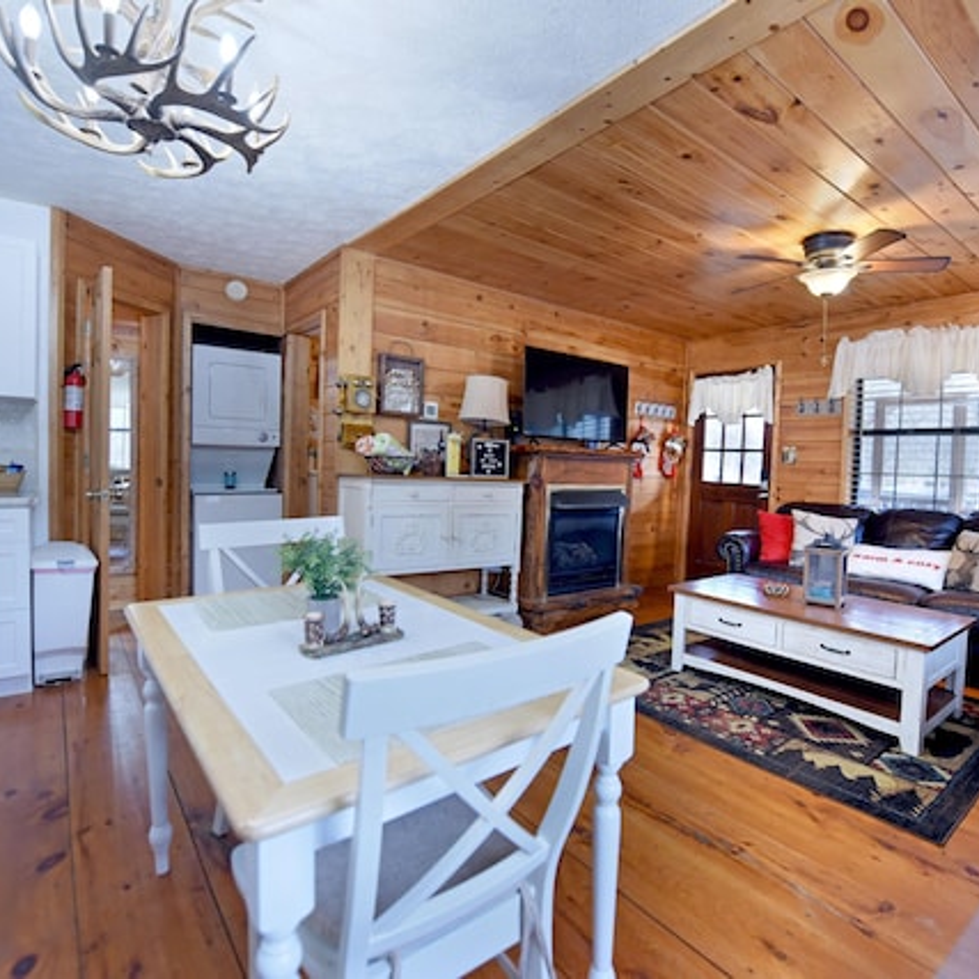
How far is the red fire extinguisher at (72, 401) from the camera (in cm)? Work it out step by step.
Edges: (74, 363), (73, 432)
Physical span ≈ 36.7 cm
Span in pixels = √((74 - 73)² + (432 - 363)²) = 69 px
Focal length ≈ 600 px
Depth = focal length · physical span / span in pixels = 600 · 36.7 / 69 = 319.1 cm
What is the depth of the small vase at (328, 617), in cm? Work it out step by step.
Edges: (325, 596), (325, 641)
Physical span ≈ 10.2 cm
Span in pixels = 641 - 596 = 45 px
Depth = focal length · physical span / span in pixels = 600 · 10.2 / 45 = 136.0 cm
